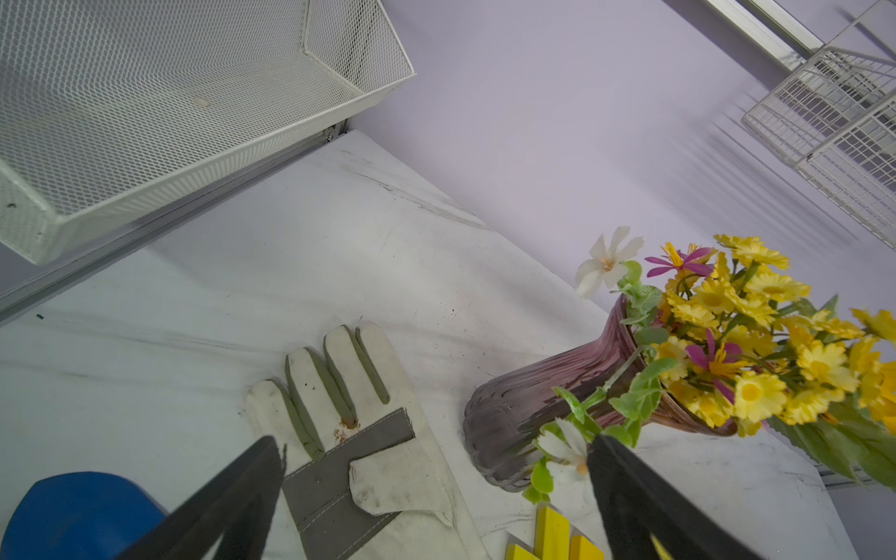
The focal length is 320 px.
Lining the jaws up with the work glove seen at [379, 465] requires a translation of 55 millimetres left and 181 millimetres down.
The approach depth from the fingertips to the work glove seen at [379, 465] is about 119 millimetres.
